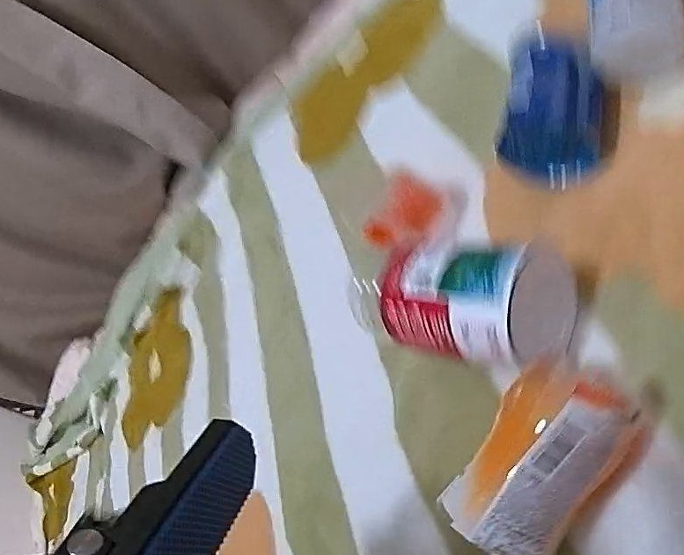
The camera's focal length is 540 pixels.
Estimate the distance from the camera to the point at pixel x=548, y=474. Tell me briefly. 7.4 inches.
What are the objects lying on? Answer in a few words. A patterned cloth
How far do you reckon the point at pixel x=548, y=474 is from point x=403, y=149? Tell me briefly. It comes to 13.0 inches.
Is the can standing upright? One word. No
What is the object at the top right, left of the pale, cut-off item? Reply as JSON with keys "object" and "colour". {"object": "blurry rounded object", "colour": "blue"}
So how far away from us is point x=12, y=297 in this picture? Tell me briefly. 46.2 inches or so.
is the camera less than 10 inches away from point x=194, y=252 no
